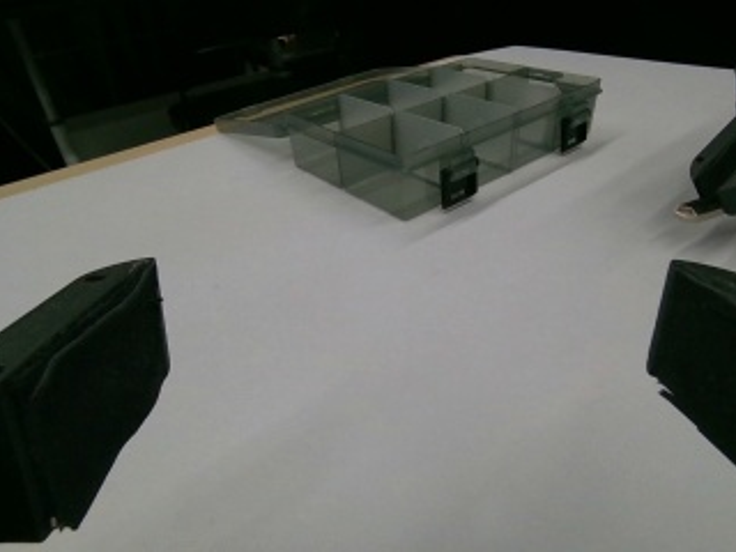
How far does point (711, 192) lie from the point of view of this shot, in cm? 24.1 cm
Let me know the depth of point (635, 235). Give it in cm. 26.5 cm
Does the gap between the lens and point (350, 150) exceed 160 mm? Yep
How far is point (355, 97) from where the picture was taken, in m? 0.360 m
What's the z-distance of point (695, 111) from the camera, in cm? 42.1 cm
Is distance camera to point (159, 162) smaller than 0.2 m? Nope
